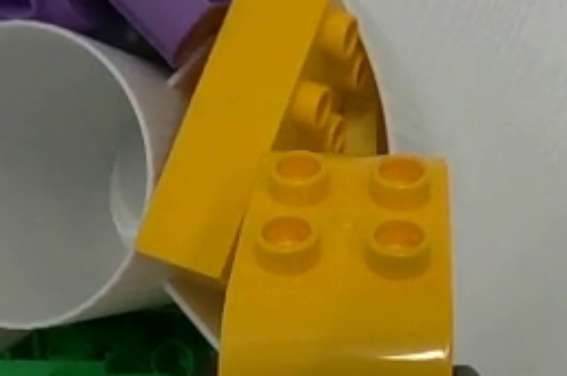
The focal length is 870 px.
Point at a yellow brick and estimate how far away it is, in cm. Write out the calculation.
Location: (335, 332)
Endpoints: (225, 311), (451, 317)
Size in the image = √((451 − 225)² + (317 − 311)²) = 226 px
Physical size ≈ 3.1 cm
Depth = focal length × physical size / size in the image = 870 × 3.1 / 226 = 11.9 cm
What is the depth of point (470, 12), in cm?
26.8
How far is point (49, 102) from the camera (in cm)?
20.2
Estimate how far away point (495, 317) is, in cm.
27.2
